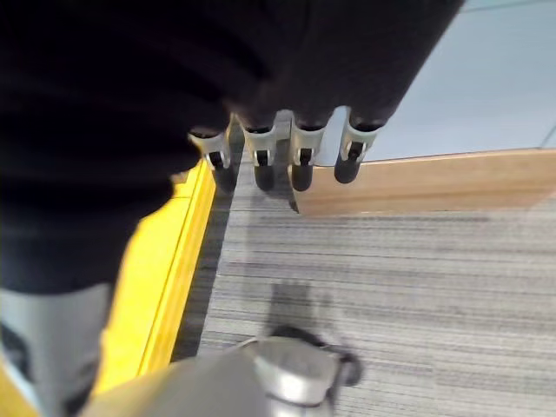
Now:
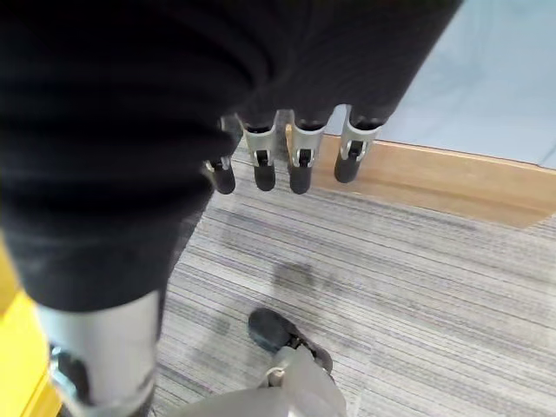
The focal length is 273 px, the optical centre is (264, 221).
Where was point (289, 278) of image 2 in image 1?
[327, 316]
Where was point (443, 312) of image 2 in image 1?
[489, 310]
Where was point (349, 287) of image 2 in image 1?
[390, 310]
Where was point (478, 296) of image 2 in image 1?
[515, 285]
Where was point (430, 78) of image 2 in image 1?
[428, 98]
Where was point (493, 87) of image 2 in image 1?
[490, 93]
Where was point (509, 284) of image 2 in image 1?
[539, 264]
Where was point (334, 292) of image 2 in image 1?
[377, 319]
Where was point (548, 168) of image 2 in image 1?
[550, 148]
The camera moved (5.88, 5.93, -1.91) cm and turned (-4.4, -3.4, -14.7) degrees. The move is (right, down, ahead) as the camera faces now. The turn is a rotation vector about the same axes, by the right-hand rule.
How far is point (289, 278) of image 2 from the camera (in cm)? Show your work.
In image 1: (327, 316)
Lens distortion: small
Corrected for the turn = (327, 316) rotated by (4.4, 3.4, 14.7) degrees = (319, 309)
Disparity in y = 309 - 278 = 31 px
Pixels from centre = 309 - 221 = 88 px
Depth = (focal length × move down - pixels from centre × move ahead) / disparity = (273 × 5.93 - 88 × (-1.91)) / 31 = (1618.89 - (-168.08)) / 31 = 1786.97 / 31 = 57.6 cm
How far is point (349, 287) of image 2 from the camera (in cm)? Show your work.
In image 1: (390, 310)
Lens distortion: small
Corrected for the turn = (390, 310) rotated by (4.4, 3.4, 14.7) degrees = (382, 320)
Disparity in x = 382 - 349 = 33 px
Pixels from centre = 382 - 264 = 118 px
Depth = (focal length × move right - pixels from centre × move ahead) / disparity = (273 × 5.88 - 118 × (-1.91)) / 33 = (1605.24 - (-225.38)) / 33 = 1830.62 / 33 = 55.5 cm
